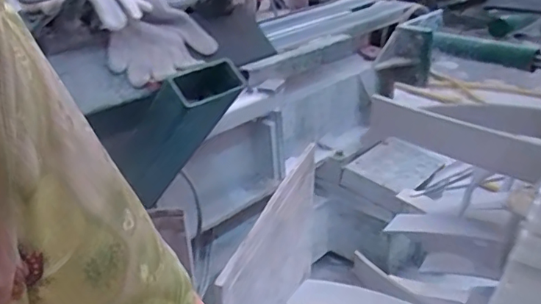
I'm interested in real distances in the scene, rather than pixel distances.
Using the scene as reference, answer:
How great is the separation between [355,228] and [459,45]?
2.884ft

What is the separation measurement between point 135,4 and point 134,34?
4.8 cm

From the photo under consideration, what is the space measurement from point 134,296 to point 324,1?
202.3 cm

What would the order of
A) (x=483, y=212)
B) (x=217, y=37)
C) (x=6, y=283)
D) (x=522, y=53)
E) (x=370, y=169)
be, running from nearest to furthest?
(x=6, y=283)
(x=483, y=212)
(x=217, y=37)
(x=370, y=169)
(x=522, y=53)

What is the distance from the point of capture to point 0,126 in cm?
19.3

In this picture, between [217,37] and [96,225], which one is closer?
[96,225]

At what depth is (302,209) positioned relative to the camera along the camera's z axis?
4.648 feet

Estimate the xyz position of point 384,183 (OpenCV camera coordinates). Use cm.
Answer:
(36.1, 9.9, 169.5)

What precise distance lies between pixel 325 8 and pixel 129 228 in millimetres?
1946

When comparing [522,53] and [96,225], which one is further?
[522,53]

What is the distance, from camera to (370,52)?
196.1 centimetres

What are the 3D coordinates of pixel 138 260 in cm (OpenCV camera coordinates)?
(-6.2, 5.1, 25.8)

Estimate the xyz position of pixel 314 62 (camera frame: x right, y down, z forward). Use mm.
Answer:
(136, -279, 1655)

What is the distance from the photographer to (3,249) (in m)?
0.204

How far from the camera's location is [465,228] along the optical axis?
1.929 feet

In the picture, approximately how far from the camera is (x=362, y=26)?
69.74 inches

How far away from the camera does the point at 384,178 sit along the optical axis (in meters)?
1.699

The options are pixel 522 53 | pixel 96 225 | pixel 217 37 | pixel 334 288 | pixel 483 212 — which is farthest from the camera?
pixel 522 53

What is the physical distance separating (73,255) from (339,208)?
1605 millimetres

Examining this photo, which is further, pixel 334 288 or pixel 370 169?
pixel 370 169

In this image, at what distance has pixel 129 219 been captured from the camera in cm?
25.7

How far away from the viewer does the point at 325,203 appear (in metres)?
1.813

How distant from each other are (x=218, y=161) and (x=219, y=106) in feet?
2.678
